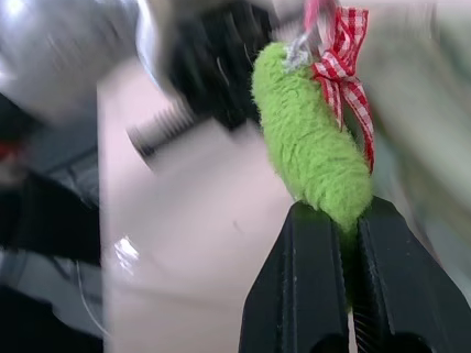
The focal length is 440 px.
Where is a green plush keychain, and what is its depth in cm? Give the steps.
Position in the image: (303, 92)
Opposite edges: (261, 121), (370, 115)
Apparent size = √((370 - 261)² + (121 - 115)²) = 109 px
Actual size ≈ 2.5 cm
Depth = focal length · actual size / apparent size = 440 · 2.5 / 109 = 10.1 cm
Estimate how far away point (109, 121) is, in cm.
43.6
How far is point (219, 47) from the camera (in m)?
0.190
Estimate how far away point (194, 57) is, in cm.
19.0
